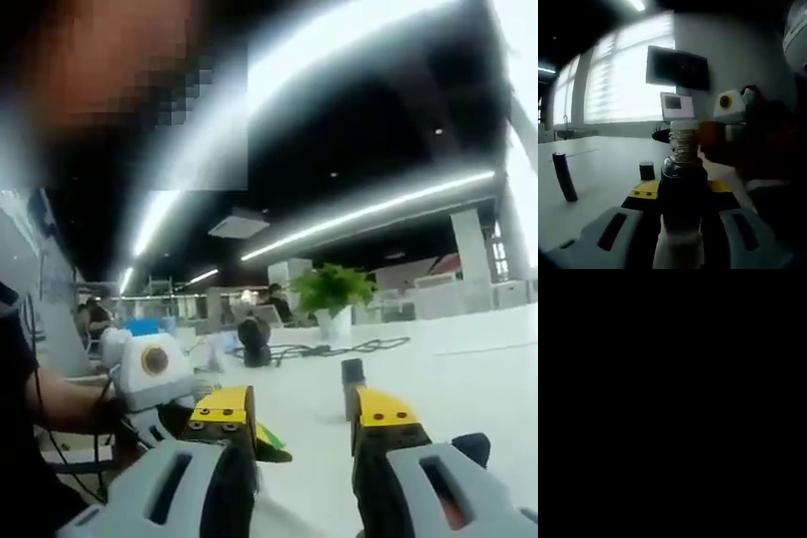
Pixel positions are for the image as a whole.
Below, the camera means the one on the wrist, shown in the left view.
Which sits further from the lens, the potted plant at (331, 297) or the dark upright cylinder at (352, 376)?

The potted plant.

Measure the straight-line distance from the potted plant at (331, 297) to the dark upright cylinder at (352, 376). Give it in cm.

Approximately 65.5cm.

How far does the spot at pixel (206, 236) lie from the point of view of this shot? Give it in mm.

Approximately 4668mm.

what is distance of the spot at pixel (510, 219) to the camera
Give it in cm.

Approximately 251.9cm.

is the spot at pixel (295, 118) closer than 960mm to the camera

No.

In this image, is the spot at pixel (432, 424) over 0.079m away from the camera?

Yes.

